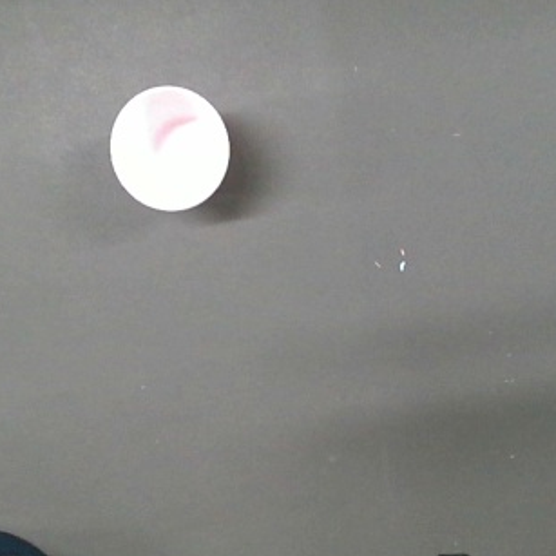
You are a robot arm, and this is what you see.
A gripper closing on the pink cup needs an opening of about 7.9 centimeters.
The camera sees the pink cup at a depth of 48.7 centimeters.
